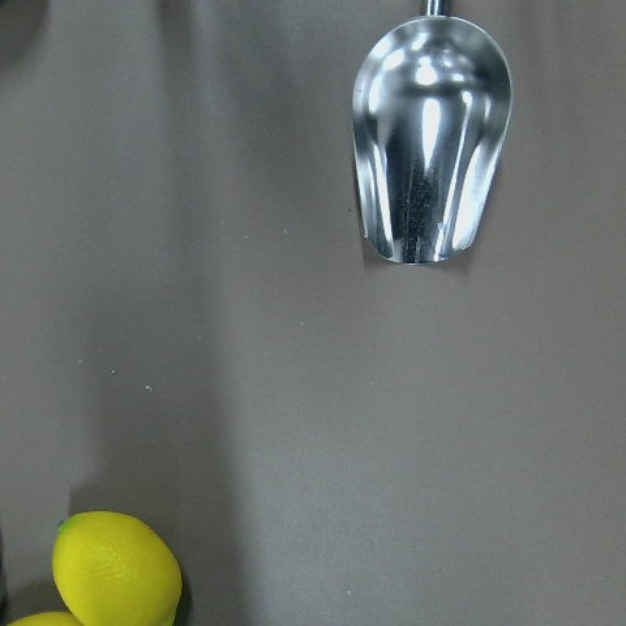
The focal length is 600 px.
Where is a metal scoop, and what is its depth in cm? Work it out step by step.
Pixel: (431, 101)
Endpoints: (354, 131), (505, 131)
Size in the image = 505 - 354 = 151 px
Real size ≈ 9.4 cm
Depth = focal length · real size / size in the image = 600 · 9.4 / 151 = 37.4 cm
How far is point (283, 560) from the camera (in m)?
0.41
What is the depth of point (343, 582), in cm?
40.6
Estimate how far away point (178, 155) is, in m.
0.42
